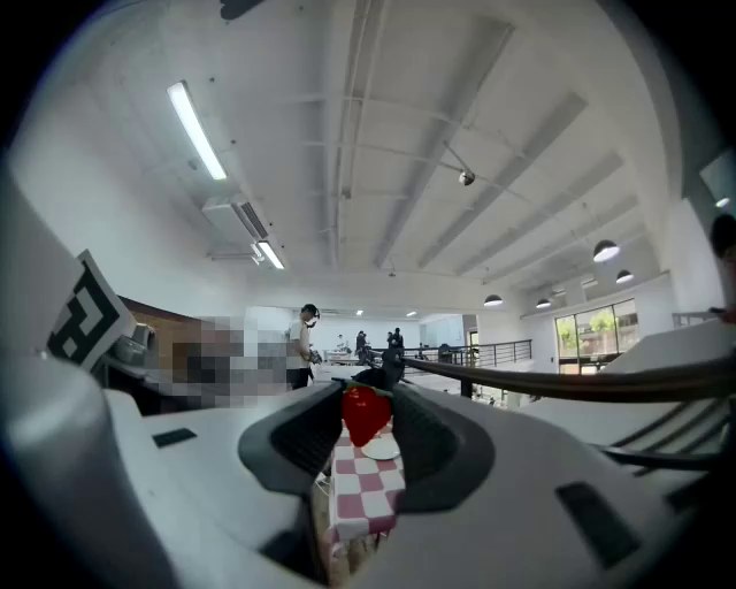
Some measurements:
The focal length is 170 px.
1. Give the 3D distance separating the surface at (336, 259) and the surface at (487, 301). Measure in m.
I get 4.072 m.
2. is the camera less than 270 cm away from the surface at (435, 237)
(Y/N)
N
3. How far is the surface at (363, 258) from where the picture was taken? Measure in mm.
I'd estimate 4750 mm.
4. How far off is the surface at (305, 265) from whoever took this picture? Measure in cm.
467.5 cm, roughly.
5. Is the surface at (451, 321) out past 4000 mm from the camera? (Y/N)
Y
